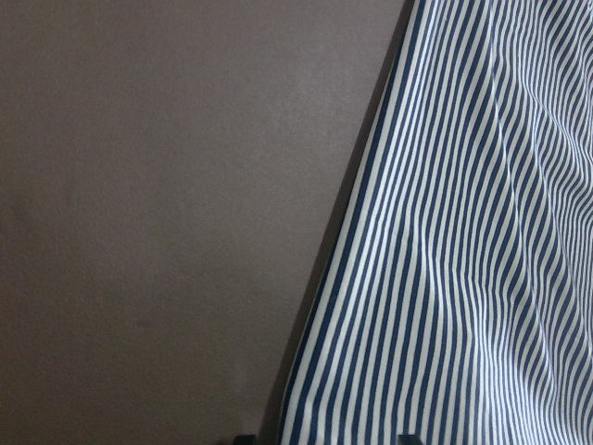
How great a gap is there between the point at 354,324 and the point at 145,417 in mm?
86

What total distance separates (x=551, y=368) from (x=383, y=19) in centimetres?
22.1

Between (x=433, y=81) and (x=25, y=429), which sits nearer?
(x=25, y=429)

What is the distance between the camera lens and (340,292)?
17.8 cm

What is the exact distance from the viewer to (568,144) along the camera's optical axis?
0.955 feet

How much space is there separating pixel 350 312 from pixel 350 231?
3.4 cm

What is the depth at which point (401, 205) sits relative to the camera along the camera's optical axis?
20.2cm

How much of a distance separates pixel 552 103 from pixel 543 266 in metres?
0.114

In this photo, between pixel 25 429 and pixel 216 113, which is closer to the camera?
pixel 25 429

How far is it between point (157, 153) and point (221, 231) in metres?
0.035

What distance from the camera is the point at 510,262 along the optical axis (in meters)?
0.239

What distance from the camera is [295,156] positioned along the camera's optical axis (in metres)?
0.176

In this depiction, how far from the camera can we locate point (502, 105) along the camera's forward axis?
257mm

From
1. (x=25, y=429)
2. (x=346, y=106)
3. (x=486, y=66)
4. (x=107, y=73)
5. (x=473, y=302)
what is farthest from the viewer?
(x=486, y=66)

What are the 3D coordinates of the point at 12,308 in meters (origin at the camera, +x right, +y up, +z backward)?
(-0.079, -0.023, -0.120)

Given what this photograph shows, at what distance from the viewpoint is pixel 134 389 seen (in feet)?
0.443

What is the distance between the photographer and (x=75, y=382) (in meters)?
0.126

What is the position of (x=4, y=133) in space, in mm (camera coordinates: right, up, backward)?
(-84, 26, -123)

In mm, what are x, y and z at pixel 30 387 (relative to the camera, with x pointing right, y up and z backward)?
(-75, -45, -120)

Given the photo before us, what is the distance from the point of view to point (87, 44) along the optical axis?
13.7 centimetres

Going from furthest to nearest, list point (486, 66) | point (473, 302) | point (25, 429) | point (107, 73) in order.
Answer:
point (486, 66) > point (473, 302) > point (107, 73) > point (25, 429)

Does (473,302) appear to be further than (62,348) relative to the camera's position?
Yes

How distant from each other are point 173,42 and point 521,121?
0.689 feet
